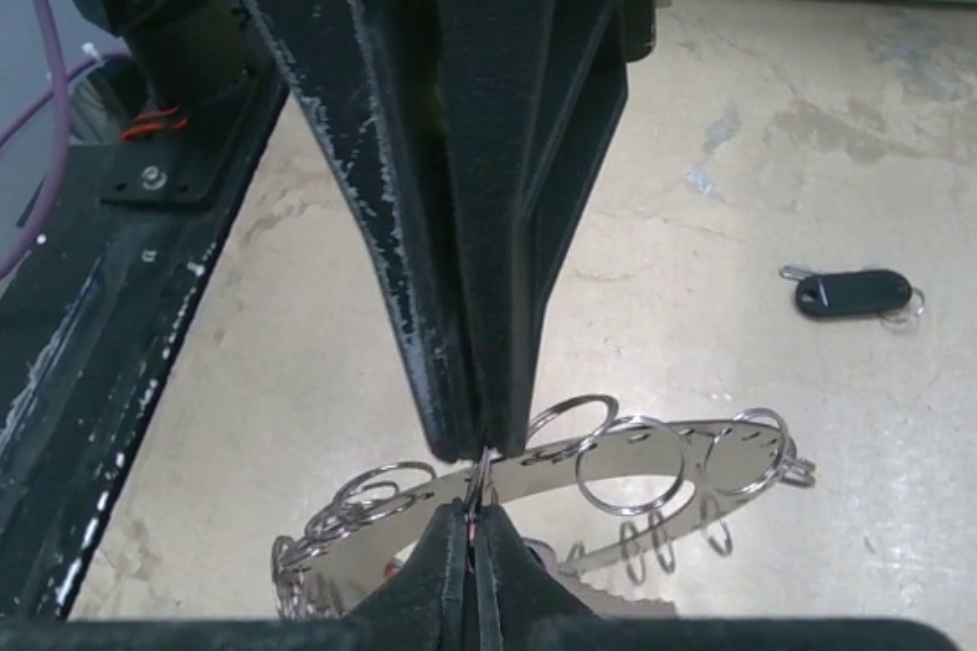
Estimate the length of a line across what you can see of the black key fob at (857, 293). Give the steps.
Actual size ≈ 5.2 cm
Endpoints: (793, 291), (919, 296)
Size in the image = sqrt((919 - 793)^2 + (296 - 291)^2) = 126 px
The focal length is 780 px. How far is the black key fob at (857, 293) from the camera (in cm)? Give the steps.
Depth = focal length * actual size / size in the image = 780 * 5.2 / 126 = 32.2 cm
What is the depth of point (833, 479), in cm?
30.6
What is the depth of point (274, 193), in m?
0.439
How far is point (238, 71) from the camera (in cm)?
46.7
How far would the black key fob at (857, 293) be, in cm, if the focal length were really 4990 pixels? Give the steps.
Depth = focal length * actual size / size in the image = 4990 * 5.2 / 126 = 205.9 cm
